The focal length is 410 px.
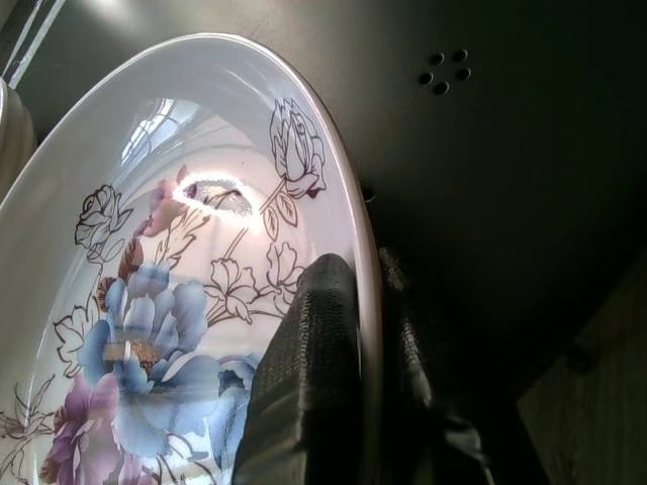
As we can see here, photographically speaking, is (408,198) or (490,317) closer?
(490,317)

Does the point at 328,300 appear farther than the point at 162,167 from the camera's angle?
No

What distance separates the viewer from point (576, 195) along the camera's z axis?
99 mm

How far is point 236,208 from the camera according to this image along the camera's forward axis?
0.463 feet

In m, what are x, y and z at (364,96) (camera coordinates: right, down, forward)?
(0.014, -0.046, 0.136)

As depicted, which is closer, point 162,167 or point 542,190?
point 542,190

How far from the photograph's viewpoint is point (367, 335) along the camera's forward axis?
6.8 centimetres

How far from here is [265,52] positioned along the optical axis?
116 mm

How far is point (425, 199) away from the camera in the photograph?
0.380ft

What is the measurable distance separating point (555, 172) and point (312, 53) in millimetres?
96

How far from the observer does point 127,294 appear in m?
0.161

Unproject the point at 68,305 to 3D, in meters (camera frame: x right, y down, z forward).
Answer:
(-0.114, 0.032, 0.181)

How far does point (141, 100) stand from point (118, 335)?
95 millimetres

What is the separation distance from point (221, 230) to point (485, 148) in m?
0.088

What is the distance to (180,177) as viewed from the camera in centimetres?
16.5

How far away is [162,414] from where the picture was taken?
0.417 ft

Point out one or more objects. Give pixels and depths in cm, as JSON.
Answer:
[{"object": "flowered plate", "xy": [132, 254], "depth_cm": 16.8}]

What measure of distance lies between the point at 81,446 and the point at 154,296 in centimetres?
5.9
